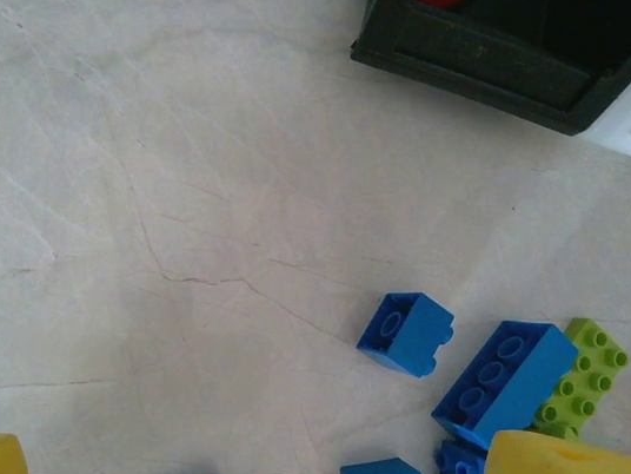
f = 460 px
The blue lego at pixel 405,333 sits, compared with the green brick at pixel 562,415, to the left in the photo.
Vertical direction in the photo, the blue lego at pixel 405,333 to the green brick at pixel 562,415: down.
